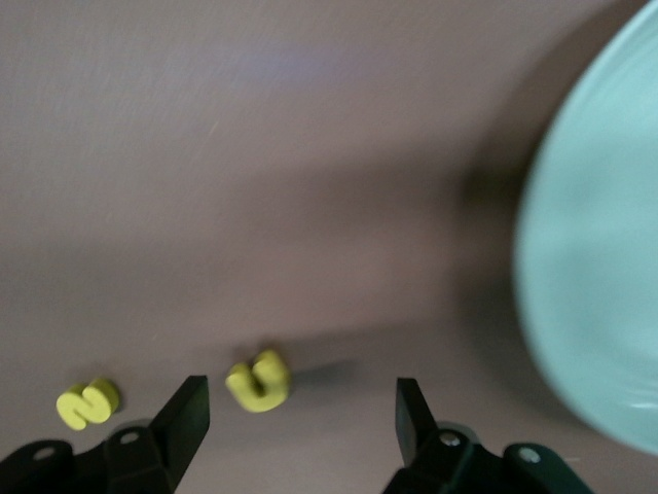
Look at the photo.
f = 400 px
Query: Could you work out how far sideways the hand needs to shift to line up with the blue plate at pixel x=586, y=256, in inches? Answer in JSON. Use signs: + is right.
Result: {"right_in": 4.4}
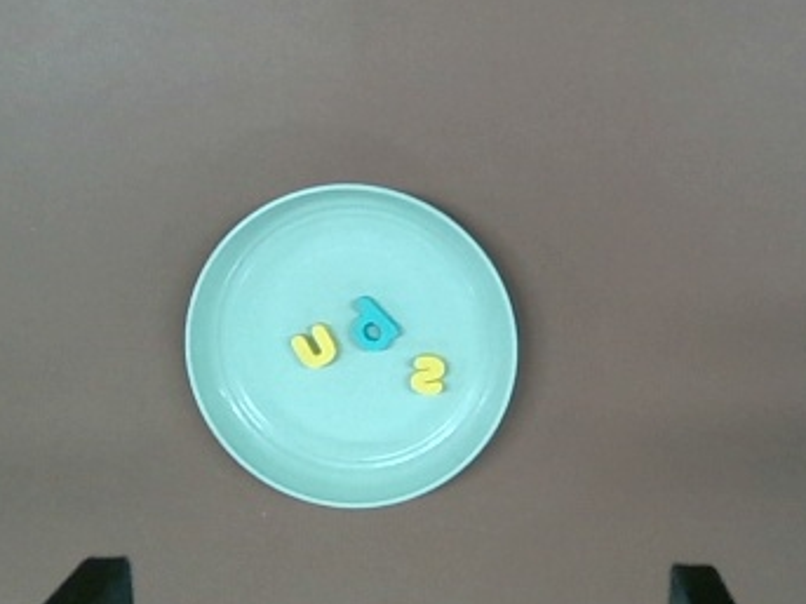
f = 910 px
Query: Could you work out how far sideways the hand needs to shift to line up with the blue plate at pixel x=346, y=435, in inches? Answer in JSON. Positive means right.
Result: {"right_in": -2.4}
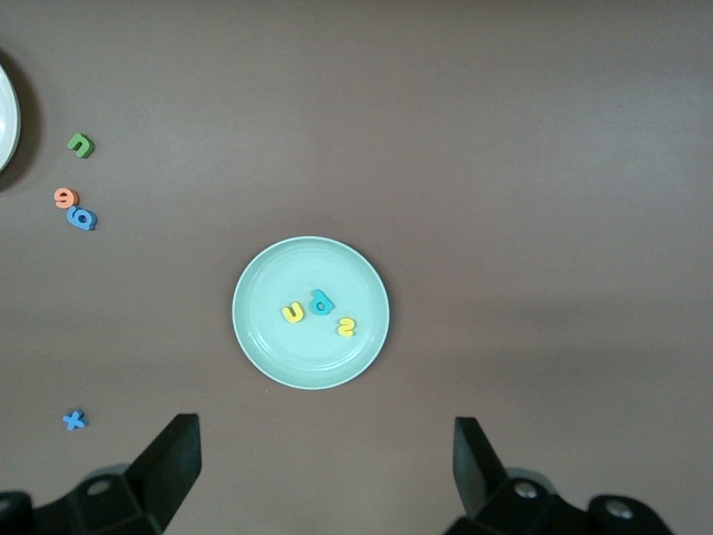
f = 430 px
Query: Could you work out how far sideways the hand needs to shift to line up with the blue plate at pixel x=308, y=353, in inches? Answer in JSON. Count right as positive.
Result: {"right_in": -2.1}
